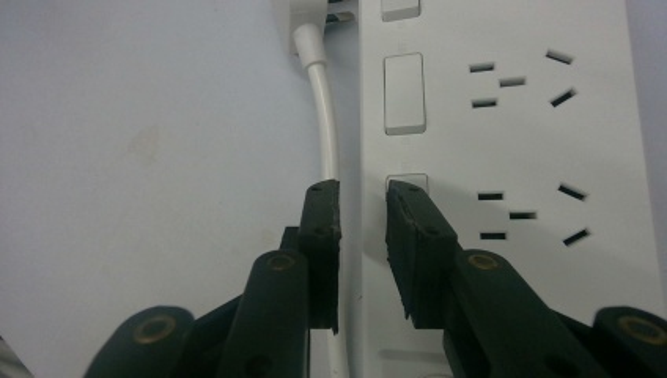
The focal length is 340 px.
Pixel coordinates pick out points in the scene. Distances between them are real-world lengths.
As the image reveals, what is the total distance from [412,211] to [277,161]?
0.093m

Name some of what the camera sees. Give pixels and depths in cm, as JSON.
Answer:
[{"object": "strip", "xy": [510, 142], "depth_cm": 11.1}, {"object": "plug", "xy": [304, 16], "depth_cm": 13.4}]

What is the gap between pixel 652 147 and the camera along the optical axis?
4.71 inches

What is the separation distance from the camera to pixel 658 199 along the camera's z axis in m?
0.117

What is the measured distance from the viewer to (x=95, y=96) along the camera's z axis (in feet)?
0.650

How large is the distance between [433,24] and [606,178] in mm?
76

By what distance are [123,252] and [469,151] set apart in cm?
17.3

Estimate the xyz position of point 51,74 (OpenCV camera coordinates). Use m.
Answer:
(-0.176, -0.071, 0.211)

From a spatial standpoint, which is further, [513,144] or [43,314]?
[43,314]

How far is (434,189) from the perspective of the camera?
4.57 inches

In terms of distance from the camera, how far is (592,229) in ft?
0.333

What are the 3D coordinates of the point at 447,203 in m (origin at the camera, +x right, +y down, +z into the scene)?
(0.038, 0.005, 0.114)

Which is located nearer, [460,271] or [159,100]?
[460,271]

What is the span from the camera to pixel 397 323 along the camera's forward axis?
10.1 centimetres

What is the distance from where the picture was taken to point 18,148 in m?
0.210

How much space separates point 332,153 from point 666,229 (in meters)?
0.118

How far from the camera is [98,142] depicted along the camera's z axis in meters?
0.192

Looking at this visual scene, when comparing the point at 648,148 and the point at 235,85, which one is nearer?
the point at 648,148
